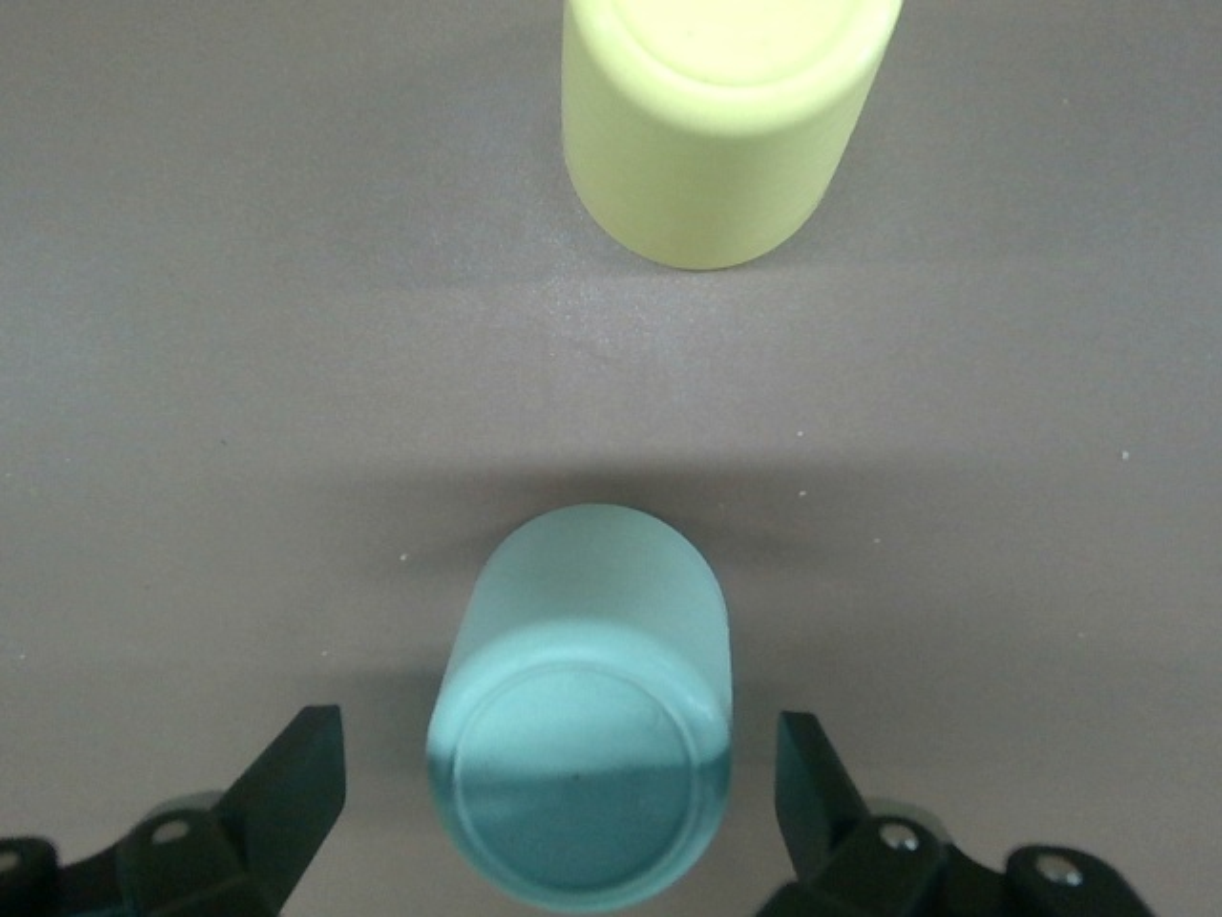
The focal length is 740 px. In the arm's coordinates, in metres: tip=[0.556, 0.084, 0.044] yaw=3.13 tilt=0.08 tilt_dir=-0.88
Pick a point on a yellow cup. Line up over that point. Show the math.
Yellow cup: pixel (711, 109)
Spot straight below the gripper: (567, 730)
Error right in the picture ≈ 0.031 m
Error up in the picture ≈ 0.120 m
Picture right, in the arm's axes = (cos(yaw), sin(yaw)) = (cos(3.13), sin(3.13)) = (-1.000, 0.012)
Picture up, in the arm's axes = (-sin(yaw), cos(yaw)) = (-0.012, -1.000)
Move = error right * picture right + error up * picture up = 0.031 * (-1.000, 0.012) + 0.120 * (-0.012, -1.000) = (-0.032, -0.120) m
New position = tip + move = (0.556, 0.084) + (-0.032, -0.120) = (0.524, -0.036) m
Length of the move = sqrt((-0.032)^2 + (-0.120)^2) = 0.124 m
Lined up already (within 0.02 m)? 0.124 >= 0.02, so no
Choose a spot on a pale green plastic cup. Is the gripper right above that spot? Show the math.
Pale green plastic cup: pixel (579, 730)
Spot straight below the gripper: (567, 730)
Error right in the picture ≈ 0.006 m
Error up in the picture ≈ 0.015 m
Picture right, in the arm's axes = (cos(yaw), sin(yaw)) = (cos(3.13), sin(3.13)) = (-1.000, 0.012)
Picture up, in the arm's axes = (-sin(yaw), cos(yaw)) = (-0.012, -1.000)
Move = error right * picture right + error up * picture up = 0.006 * (-1.000, 0.012) + 0.015 * (-0.012, -1.000) = (-0.006, -0.015) m
New position = tip + move = (0.556, 0.084) + (-0.006, -0.015) = (0.550, 0.069) m
Length of the move = sqrt((-0.006)^2 + (-0.015)^2) = 0.016 m
Lined up (within 0.02 m)? 0.016 < 0.02, so yes
